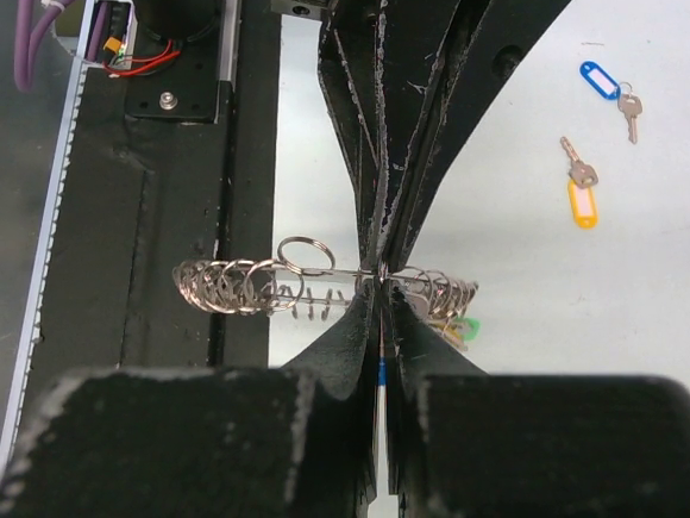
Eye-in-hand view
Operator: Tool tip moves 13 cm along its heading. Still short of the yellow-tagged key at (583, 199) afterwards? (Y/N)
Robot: Y.
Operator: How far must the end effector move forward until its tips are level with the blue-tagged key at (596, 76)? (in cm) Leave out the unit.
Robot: 33.1
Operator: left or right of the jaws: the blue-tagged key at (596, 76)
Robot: right
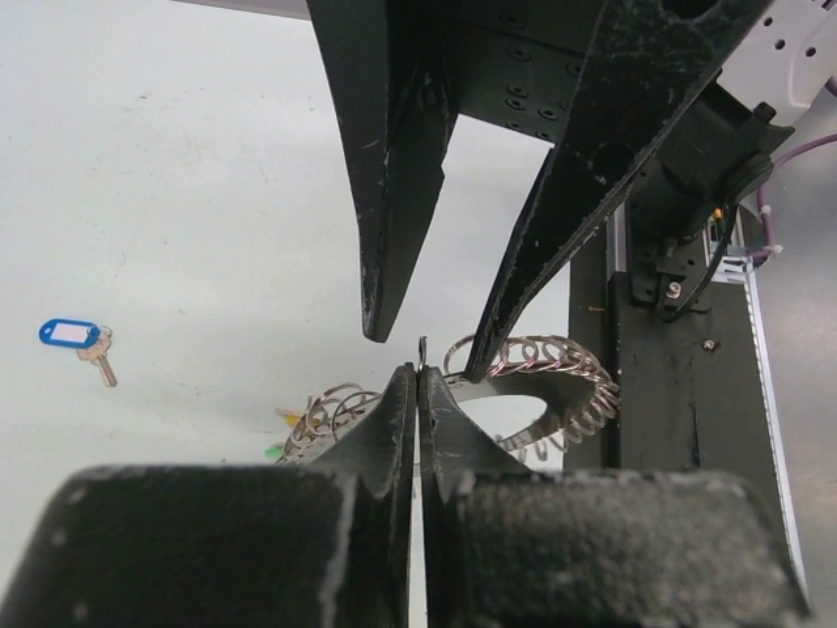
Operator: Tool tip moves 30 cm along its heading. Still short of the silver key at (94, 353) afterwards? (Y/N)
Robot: N.
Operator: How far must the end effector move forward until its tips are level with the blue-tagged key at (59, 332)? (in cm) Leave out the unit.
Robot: 17.1
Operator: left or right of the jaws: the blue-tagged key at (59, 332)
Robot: left
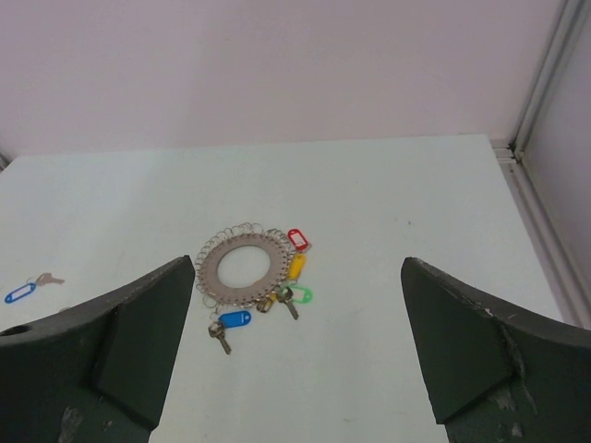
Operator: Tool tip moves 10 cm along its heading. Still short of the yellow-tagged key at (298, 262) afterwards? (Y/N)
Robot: Y.
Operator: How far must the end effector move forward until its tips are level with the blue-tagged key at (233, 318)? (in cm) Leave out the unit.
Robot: 13.5
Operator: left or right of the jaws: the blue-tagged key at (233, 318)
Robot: left
